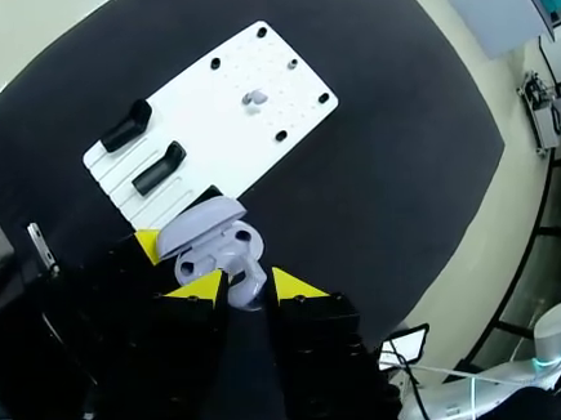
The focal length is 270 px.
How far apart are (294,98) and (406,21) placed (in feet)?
1.065

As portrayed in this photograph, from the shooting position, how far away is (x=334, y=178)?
1.130 feet

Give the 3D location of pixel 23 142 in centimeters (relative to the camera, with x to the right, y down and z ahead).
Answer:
(-33.0, -7.5, 22.7)

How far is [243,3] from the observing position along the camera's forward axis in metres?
0.303

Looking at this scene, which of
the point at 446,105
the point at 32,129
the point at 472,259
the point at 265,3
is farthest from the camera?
the point at 472,259

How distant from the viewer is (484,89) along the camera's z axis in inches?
55.10

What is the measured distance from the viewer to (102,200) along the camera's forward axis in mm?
265

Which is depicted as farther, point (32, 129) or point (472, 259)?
point (472, 259)

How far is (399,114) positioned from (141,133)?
14.27 inches

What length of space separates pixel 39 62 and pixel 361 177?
489mm

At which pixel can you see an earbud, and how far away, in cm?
(244, 289), 11.1 cm

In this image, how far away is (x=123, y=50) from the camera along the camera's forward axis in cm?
26.2

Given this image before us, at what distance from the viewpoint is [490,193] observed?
129.5cm

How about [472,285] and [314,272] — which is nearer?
[314,272]

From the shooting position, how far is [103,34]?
251mm

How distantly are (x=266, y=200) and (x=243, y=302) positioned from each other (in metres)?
0.215

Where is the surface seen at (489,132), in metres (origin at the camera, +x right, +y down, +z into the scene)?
(0.474, -0.152, 0.460)

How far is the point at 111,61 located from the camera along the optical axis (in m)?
0.259
